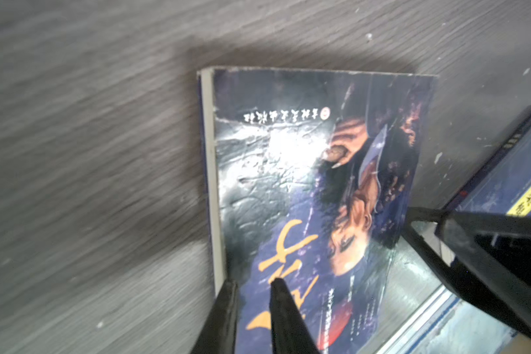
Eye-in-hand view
Distance from the fingertips to the dark book near (313,137): 6.9 cm.
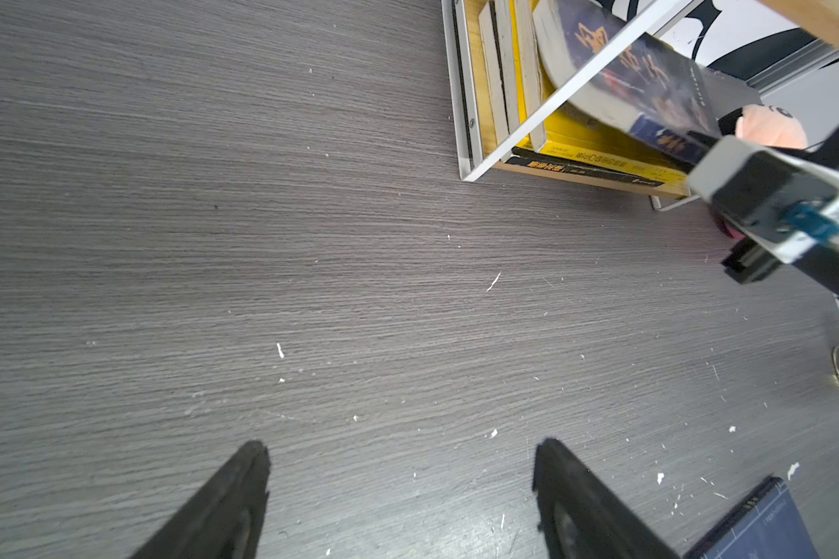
Distance from the fingertips to the yellow book near (578,138): 29.9 cm.
